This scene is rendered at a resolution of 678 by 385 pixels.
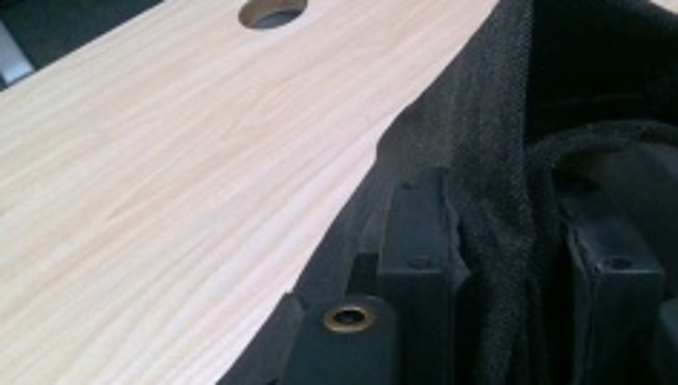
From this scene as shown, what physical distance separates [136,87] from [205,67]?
1.79 inches

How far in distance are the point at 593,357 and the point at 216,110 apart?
0.340 meters

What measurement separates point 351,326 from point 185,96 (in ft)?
1.174

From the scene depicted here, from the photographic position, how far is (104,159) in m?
0.386

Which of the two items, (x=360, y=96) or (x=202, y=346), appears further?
(x=360, y=96)

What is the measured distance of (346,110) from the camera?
0.363m

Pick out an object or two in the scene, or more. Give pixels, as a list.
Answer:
- cloth (636,93)

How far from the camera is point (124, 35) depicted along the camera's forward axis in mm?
474

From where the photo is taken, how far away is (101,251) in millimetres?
337

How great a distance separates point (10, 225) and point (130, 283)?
0.095m

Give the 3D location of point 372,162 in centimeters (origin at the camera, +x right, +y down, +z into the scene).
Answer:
(1.9, -1.6, 33.3)

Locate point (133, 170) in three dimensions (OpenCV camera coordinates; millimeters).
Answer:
(-113, -12, 373)

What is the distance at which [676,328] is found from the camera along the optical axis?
0.211ft

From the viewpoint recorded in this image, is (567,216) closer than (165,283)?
Yes

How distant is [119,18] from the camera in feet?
6.120

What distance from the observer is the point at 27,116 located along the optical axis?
43.4 cm

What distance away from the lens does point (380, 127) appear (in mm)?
346

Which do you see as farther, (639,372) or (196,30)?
(196,30)
